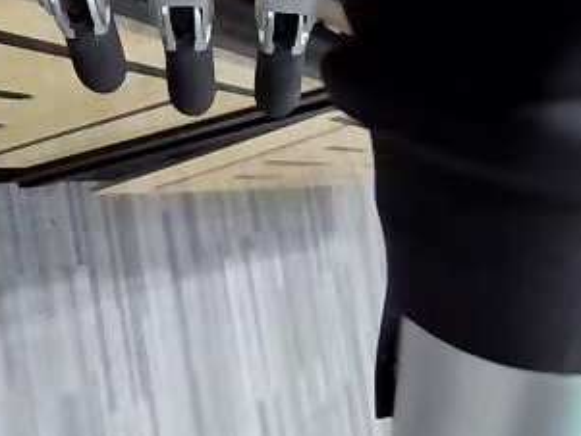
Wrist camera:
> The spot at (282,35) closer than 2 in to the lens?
No
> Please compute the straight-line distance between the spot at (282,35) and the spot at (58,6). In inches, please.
Approx. 2.1 in
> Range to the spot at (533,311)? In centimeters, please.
Approx. 7.2 cm
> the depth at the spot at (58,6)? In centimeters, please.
Approx. 13.1 cm
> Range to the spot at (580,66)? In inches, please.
Approx. 2.2 in
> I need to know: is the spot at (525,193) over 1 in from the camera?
Yes
